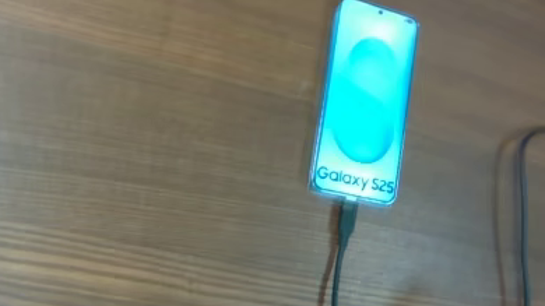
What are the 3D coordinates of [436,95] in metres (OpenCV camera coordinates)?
(0.129, -0.045, 0.390)

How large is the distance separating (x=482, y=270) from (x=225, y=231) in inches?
8.90

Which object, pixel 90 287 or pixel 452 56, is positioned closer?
pixel 90 287

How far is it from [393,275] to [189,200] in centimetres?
17.1

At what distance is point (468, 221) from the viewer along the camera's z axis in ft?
1.285

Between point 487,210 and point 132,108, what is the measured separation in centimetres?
30.0

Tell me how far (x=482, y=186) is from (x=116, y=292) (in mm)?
305

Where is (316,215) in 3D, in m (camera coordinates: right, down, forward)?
(0.031, 0.046, 0.334)

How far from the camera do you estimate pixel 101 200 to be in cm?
27.3

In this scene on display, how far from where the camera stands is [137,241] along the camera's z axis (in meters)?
0.279

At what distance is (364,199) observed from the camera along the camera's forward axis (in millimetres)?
342

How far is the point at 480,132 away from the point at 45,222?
34.6cm

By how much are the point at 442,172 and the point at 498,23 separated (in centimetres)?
14.3

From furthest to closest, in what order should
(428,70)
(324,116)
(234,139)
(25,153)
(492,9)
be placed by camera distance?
(492,9) > (428,70) > (324,116) > (234,139) > (25,153)

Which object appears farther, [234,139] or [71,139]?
[234,139]

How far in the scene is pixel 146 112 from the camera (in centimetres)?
29.1

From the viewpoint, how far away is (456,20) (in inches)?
16.00

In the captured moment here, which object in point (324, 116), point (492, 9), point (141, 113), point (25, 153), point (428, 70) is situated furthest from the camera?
point (492, 9)

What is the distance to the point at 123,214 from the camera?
10.92 inches

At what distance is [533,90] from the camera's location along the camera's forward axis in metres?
0.434

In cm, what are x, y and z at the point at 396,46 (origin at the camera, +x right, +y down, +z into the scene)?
(9.1, -7.9, 36.8)

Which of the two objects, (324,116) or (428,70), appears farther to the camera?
(428,70)

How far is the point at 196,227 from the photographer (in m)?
0.296
